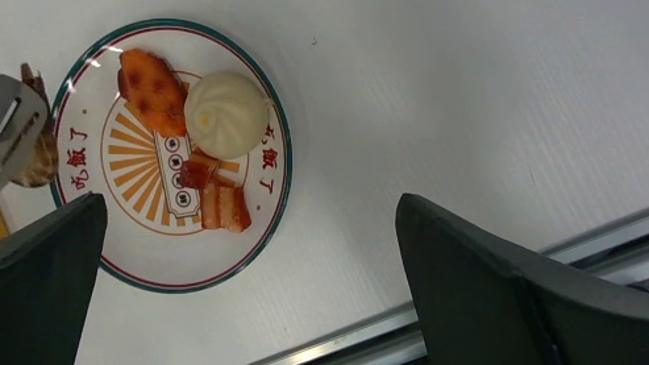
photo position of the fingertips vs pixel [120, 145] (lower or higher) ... lower
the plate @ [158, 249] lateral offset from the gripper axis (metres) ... left: 0.072
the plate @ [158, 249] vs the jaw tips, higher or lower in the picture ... lower
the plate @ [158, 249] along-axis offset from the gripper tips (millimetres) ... 110
